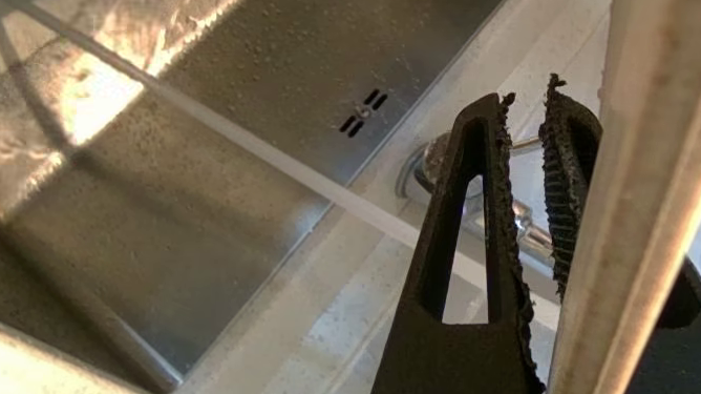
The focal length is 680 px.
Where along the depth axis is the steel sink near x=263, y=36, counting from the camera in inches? 22 inches
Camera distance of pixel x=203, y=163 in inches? 21 inches
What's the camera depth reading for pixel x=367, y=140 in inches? 20 inches
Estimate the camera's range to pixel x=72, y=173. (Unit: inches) 21 inches
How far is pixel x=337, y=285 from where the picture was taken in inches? 21 inches
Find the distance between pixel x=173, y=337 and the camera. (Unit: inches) 19 inches
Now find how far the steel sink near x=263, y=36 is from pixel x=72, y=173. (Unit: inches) 7 inches
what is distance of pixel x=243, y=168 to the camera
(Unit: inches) 20 inches
